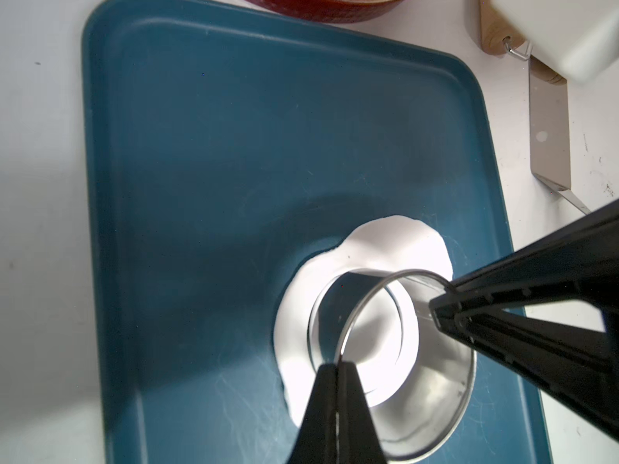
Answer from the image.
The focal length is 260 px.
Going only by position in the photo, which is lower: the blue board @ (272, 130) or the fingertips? In the photo, the fingertips appear lower than the blue board @ (272, 130).
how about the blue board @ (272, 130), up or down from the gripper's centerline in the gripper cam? Move the hand up.
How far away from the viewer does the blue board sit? That's 15.7 centimeters.
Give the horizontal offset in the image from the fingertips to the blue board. Around 4.1 centimeters to the left.
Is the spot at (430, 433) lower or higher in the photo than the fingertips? In the photo, the spot at (430, 433) appears lower than the fingertips.
